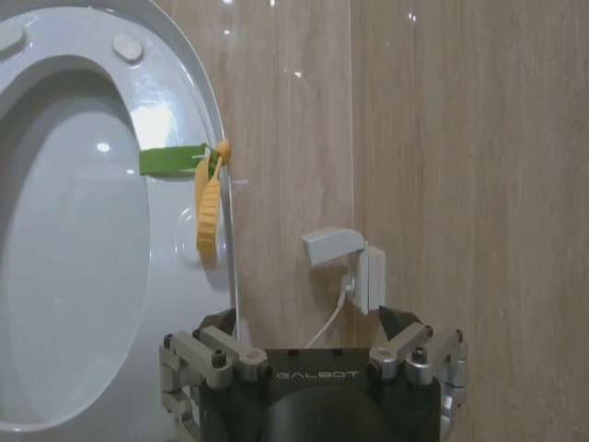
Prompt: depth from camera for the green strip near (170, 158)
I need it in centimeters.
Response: 31.6 centimeters, roughly.

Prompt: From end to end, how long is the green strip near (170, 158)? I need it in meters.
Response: 0.066 meters, roughly.

